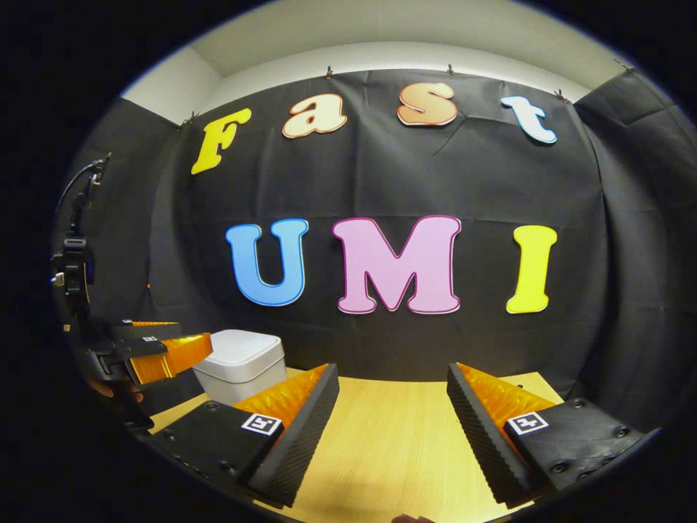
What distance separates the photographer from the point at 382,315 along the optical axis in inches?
26.17

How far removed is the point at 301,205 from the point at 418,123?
1.586 feet

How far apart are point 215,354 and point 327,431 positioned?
0.352 m

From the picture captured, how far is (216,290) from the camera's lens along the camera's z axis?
2.799 feet

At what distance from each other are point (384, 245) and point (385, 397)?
21.00 inches

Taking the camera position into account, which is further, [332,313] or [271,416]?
[332,313]

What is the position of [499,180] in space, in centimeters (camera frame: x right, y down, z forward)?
(42.0, -27.4, 52.4)

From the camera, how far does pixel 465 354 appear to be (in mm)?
601

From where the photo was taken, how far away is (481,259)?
0.557 metres

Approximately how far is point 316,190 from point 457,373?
0.695 meters

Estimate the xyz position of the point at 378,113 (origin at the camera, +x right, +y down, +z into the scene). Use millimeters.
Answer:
(71, -565, 630)

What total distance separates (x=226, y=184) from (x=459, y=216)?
861 millimetres

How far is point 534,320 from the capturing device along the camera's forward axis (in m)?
0.516

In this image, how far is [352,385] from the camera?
0.700 m

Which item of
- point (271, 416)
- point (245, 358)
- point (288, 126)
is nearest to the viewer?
point (271, 416)

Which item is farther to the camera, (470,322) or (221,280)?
(221,280)

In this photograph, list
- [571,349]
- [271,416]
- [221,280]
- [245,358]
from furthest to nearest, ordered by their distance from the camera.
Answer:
[221,280] > [571,349] > [245,358] > [271,416]

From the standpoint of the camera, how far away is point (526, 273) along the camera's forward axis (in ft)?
1.688

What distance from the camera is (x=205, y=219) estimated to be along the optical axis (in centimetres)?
83.9

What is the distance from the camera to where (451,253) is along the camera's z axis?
0.583 metres

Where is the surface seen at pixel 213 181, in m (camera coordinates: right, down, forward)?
(-0.594, -0.378, 0.819)

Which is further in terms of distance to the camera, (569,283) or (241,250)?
(241,250)

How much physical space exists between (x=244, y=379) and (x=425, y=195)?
2.222ft
